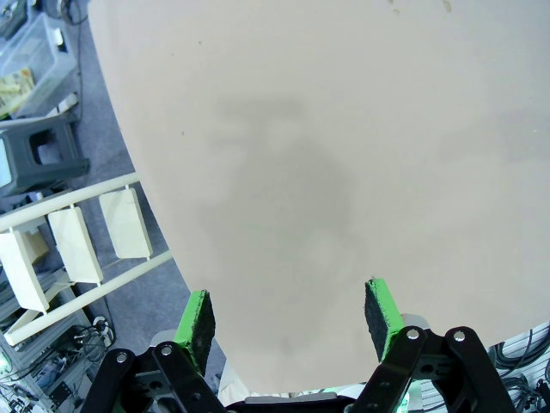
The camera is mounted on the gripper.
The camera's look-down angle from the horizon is 69°.
